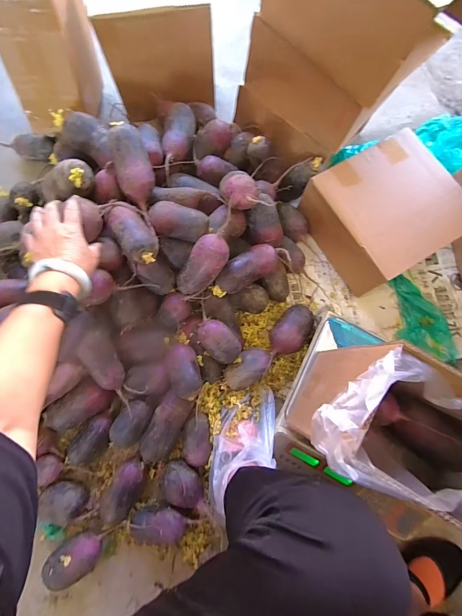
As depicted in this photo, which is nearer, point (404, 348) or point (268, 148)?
point (404, 348)

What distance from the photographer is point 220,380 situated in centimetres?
63.9

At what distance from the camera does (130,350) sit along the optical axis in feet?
2.04

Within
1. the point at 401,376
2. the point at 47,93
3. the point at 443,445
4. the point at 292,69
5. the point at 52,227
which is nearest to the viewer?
the point at 401,376

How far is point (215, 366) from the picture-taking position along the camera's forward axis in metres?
0.64

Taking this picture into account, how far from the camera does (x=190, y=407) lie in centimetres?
61.9

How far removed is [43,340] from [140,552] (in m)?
0.52

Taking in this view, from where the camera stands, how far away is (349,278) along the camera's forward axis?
720mm

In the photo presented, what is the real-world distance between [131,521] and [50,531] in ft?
0.57

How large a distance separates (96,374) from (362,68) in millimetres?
671

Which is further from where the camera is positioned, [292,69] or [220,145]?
[220,145]

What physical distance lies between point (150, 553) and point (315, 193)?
30.52 inches

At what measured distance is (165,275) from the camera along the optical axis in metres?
0.61

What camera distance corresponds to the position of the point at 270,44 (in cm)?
53.2

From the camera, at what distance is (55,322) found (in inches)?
13.61

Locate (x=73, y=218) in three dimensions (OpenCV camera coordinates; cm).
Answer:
(-22.7, -12.9, 43.2)

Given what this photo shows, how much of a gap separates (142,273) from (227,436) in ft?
1.13

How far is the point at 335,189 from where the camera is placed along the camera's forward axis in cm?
62.4

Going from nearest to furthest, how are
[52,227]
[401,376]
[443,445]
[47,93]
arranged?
[401,376], [52,227], [443,445], [47,93]

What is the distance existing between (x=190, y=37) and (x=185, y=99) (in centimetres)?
13.9

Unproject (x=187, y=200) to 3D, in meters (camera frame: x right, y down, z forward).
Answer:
(-0.087, -0.215, 0.603)

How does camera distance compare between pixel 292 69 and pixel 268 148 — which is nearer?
pixel 292 69

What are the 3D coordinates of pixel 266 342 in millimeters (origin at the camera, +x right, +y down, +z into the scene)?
(77, 74, 689)
